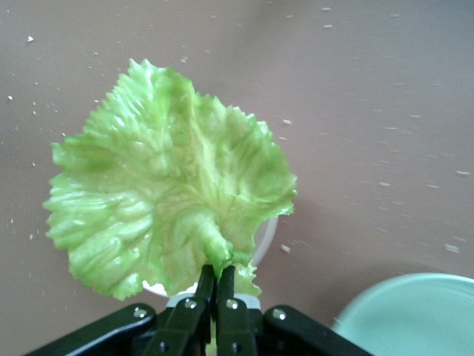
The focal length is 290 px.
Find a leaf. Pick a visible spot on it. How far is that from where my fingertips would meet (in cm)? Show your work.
Where the fingertips would meet: pixel (220, 283), depth ≈ 16.4 cm
Leaf: pixel (167, 200), depth ≈ 18.0 cm
Ahead = object depth - fingertip depth = 18.0 - 16.4 = 1.6 cm
Right of the fingertips ≈ -3.4 cm
Down from the fingertips ≈ -4.6 cm
Total distance = sqrt(ahead^2 + right^2 + down^2) = sqrt(1.6^2 + (-3.4)^2 + (-4.6)^2) = 5.9 cm
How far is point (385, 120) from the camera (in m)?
0.28
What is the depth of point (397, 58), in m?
0.28
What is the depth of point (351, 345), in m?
0.09
